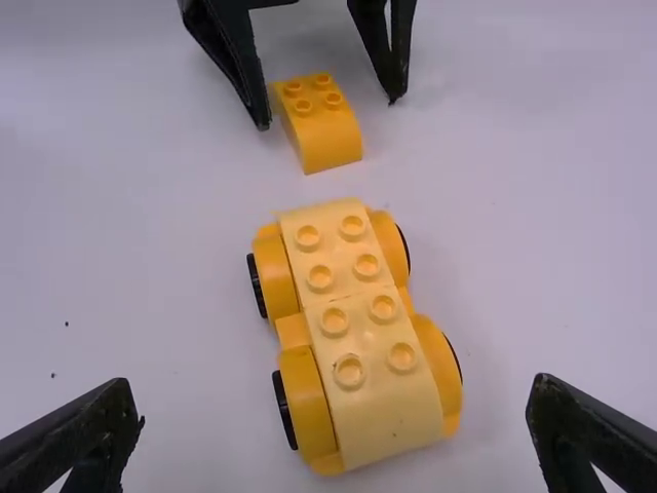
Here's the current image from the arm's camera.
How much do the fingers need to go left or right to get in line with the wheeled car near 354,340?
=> Estimate: 0.7 centimetres right.
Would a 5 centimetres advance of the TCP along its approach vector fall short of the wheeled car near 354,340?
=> nope
